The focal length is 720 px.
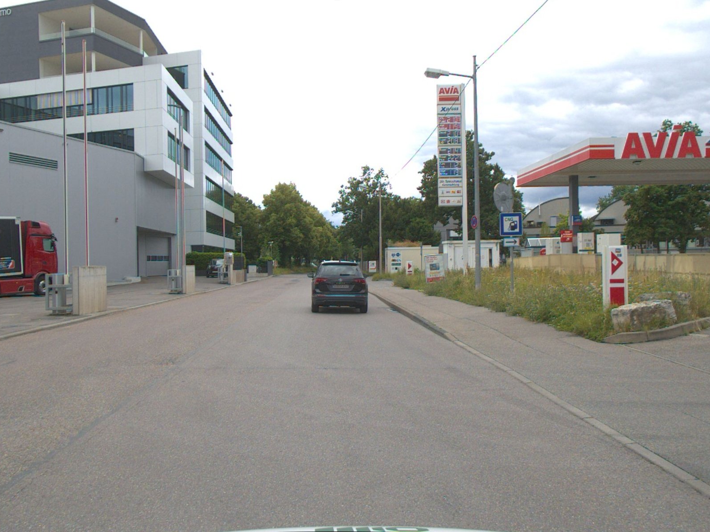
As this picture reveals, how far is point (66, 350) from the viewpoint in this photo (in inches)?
487

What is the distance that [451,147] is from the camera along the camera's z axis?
37.3 m

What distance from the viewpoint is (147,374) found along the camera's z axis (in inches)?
385

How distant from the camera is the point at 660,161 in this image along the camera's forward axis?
99.5ft

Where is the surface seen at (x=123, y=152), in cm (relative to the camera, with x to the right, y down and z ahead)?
(-1683, -786, 5161)

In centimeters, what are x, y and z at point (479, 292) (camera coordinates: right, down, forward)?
(380, 77, 2194)

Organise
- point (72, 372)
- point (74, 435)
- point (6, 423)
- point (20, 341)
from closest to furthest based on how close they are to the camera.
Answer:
point (74, 435), point (6, 423), point (72, 372), point (20, 341)

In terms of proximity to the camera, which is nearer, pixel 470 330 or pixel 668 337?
pixel 668 337

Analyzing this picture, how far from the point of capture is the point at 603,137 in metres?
27.8

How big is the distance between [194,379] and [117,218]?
4437 cm

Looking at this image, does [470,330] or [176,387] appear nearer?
[176,387]

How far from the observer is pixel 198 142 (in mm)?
74201

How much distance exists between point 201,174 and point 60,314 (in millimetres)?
54978

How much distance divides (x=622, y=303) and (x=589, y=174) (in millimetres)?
21215

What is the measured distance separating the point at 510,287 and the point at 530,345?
852 cm

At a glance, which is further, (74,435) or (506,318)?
(506,318)

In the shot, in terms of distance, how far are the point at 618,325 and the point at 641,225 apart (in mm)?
67282

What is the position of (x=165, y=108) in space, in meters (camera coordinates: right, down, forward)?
(-14.93, -11.82, 56.06)

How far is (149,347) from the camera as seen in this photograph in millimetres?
12743

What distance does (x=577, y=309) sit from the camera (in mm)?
14601

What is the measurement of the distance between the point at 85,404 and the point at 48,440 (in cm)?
155

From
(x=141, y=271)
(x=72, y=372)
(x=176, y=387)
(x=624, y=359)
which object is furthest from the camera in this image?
(x=141, y=271)

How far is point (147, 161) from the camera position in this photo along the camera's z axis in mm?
55571
